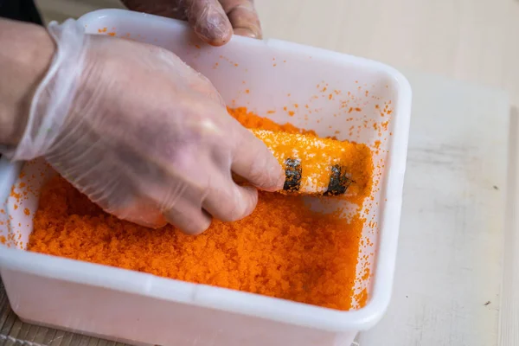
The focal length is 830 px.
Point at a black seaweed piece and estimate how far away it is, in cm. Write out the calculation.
Pixel: (292, 175)
Edge pixels: (291, 190), (293, 158)
Span in the image = √((293 − 291)² + (190 − 158)²) = 32 px
Physical span ≈ 2.0 cm
Depth = focal length × physical span / span in the image = 830 × 2.0 / 32 = 51.9 cm
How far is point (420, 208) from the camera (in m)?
0.587
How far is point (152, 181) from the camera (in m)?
0.444
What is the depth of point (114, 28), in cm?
55.0
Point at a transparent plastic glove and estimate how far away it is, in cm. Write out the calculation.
Pixel: (142, 134)
Edge pixels: (46, 80), (256, 199)
Span in the image = √((256 − 46)² + (199 − 80)²) = 241 px
Physical span ≈ 12.7 cm
Depth = focal length × physical span / span in the image = 830 × 12.7 / 241 = 43.7 cm
